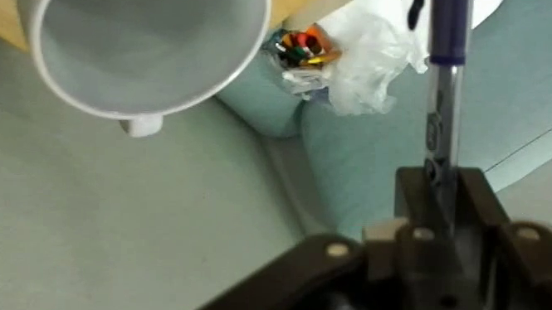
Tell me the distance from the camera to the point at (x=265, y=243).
0.838m
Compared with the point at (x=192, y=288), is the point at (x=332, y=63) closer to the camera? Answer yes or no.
No
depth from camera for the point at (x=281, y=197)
1.050m
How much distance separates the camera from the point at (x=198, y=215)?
0.692m
